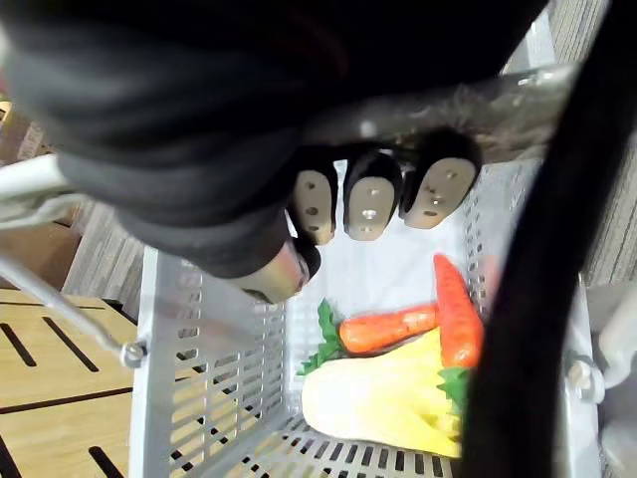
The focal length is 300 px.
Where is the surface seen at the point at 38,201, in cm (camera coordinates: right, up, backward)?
(-7.7, 1.4, -8.4)

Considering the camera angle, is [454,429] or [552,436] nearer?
[552,436]

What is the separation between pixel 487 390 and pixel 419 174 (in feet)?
0.423

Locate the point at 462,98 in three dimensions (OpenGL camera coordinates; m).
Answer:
(0.034, 0.034, -0.067)

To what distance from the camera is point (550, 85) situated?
65mm

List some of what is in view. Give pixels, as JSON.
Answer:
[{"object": "pale yellow vegetable", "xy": [383, 397]}, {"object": "white wire basket", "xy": [189, 379]}]

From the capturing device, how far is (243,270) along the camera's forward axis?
76mm

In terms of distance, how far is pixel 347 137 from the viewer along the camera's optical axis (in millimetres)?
74

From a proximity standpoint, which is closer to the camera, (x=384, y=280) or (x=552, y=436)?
(x=552, y=436)

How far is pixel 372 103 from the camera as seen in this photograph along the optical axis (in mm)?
69

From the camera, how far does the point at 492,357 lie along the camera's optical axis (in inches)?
6.11

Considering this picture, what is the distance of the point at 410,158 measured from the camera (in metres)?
0.082

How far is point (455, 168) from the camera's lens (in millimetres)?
76

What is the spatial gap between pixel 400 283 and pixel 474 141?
253 millimetres

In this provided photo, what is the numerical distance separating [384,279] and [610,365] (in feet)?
0.660

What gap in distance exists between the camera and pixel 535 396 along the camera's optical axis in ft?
0.389

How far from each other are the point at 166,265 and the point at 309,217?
5.69 inches

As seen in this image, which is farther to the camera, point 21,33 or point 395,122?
point 395,122
